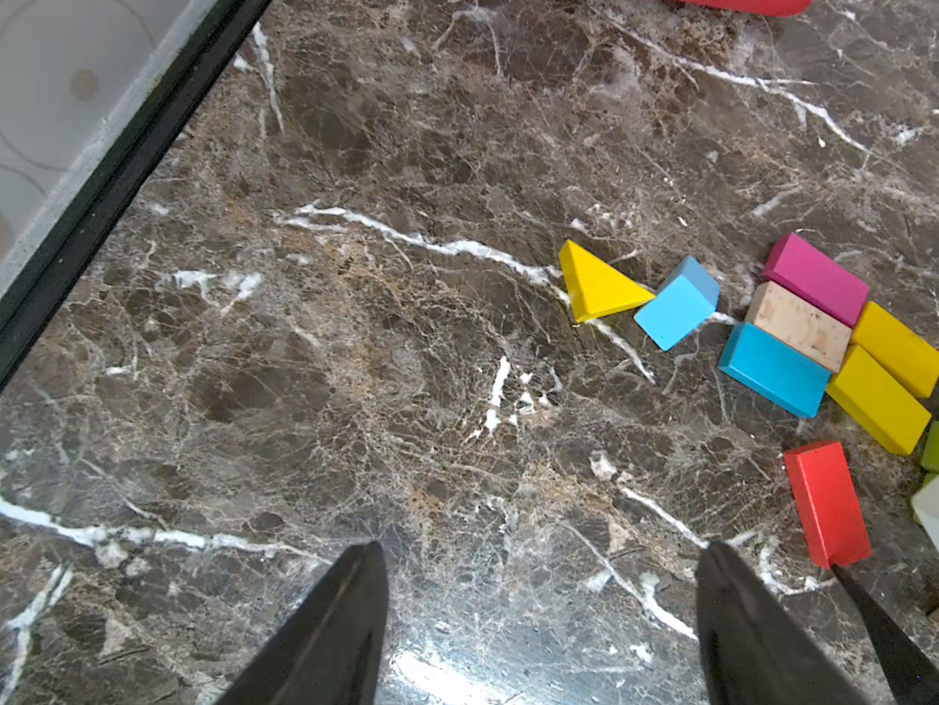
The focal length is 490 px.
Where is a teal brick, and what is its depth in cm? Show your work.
Position in the image: (760, 360)
Opposite edges: (728, 342), (822, 397)
Apparent size = √((822 - 728)² + (397 - 342)²) = 109 px
True size ≈ 6.5 cm
Depth = focal length × true size / apparent size = 490 × 6.5 / 109 = 29.2 cm
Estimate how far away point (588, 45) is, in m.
0.331
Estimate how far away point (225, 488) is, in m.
0.253
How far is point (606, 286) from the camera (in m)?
0.272
